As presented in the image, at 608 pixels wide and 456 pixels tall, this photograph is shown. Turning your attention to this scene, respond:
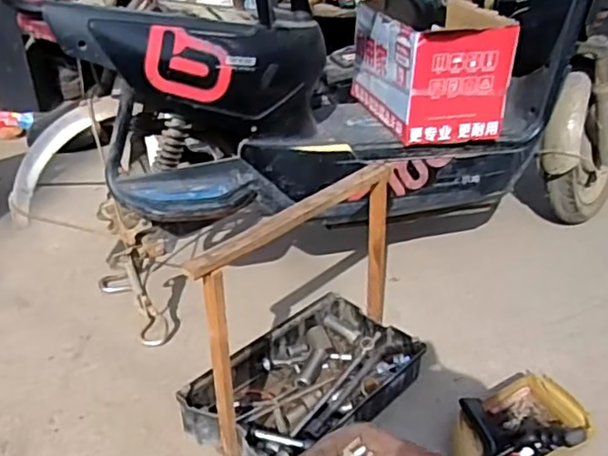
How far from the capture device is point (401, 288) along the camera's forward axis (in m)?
1.31

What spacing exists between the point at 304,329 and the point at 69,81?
134.6 centimetres

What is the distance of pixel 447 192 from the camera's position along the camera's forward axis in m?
1.18

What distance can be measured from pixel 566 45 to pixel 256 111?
58.3cm

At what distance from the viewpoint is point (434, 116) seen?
109.6 centimetres

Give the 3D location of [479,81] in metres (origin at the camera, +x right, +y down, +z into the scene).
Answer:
(0.304, -0.253, 1.083)

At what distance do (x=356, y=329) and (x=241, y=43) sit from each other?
54.2 centimetres

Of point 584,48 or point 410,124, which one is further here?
point 584,48

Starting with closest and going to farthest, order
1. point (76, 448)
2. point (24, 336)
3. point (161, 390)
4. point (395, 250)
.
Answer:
point (76, 448)
point (161, 390)
point (24, 336)
point (395, 250)

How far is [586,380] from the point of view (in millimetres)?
1090

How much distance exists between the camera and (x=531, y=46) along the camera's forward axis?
114.0cm

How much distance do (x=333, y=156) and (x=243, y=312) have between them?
1.233ft

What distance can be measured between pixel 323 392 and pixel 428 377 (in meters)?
0.20

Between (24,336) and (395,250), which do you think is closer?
(24,336)

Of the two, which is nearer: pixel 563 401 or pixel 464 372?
pixel 563 401

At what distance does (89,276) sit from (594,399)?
101.5cm

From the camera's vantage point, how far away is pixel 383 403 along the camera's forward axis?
1.00 metres

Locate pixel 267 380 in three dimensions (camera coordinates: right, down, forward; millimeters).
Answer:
(-64, 266, 1065)

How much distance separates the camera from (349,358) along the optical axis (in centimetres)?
107.8

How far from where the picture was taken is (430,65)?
41.05 inches

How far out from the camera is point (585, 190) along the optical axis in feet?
4.79

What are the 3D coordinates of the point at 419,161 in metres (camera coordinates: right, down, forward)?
(0.211, -0.121, 1.135)

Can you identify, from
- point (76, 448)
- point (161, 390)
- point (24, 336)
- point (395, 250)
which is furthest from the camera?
point (395, 250)
